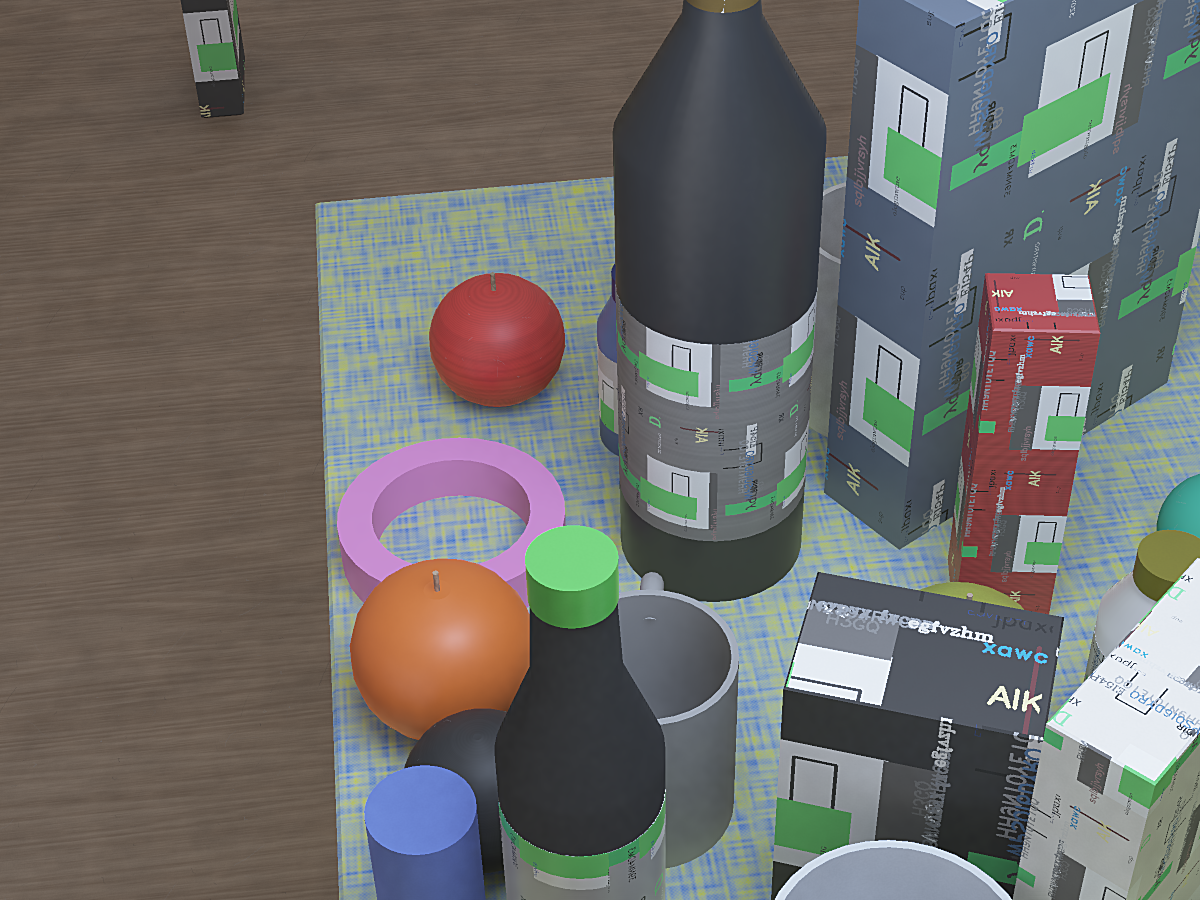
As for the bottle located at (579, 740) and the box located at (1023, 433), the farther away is the box.
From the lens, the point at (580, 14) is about two hundred sixty-one centimetres away.
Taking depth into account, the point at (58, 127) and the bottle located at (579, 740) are one hundred ninety-four centimetres apart.
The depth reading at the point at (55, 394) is two hundred five centimetres.
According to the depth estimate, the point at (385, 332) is one hundred eleven centimetres from the camera.
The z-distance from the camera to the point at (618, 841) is seventy centimetres.
